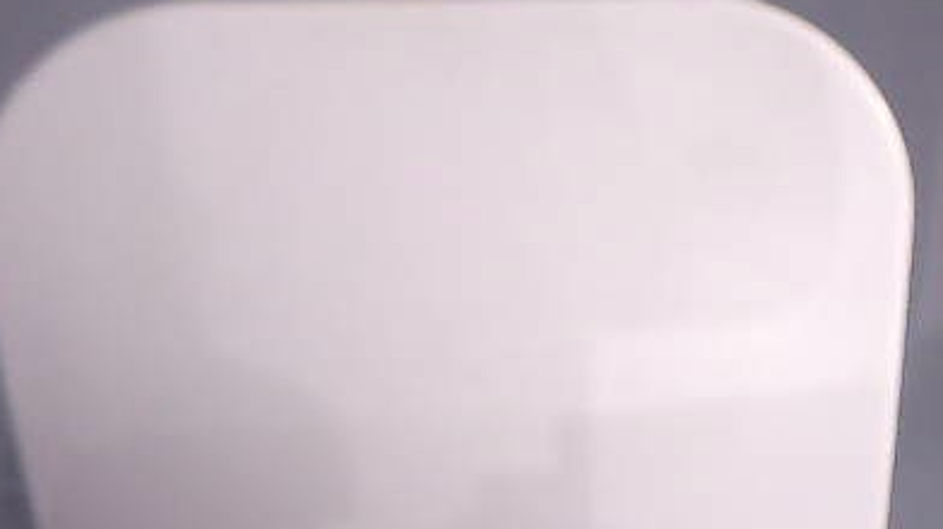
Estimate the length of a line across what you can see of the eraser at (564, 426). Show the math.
Real span ≈ 6.2 cm
Endpoints: (15, 434), (896, 422)
Span in the image = √((896 − 15)² + (434 − 422)²) = 881 px
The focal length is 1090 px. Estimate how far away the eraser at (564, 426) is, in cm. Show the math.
Distance = focal length × real span ÷ span in the image = 1090 × 6.2 ÷ 881 = 7.7 cm
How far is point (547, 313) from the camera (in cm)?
7.6
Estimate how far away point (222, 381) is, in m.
0.075
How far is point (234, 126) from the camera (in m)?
0.069
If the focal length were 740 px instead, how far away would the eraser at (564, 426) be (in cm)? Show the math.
Distance = focal length × real span ÷ span in the image = 740 × 6.2 ÷ 881 = 5.2 cm
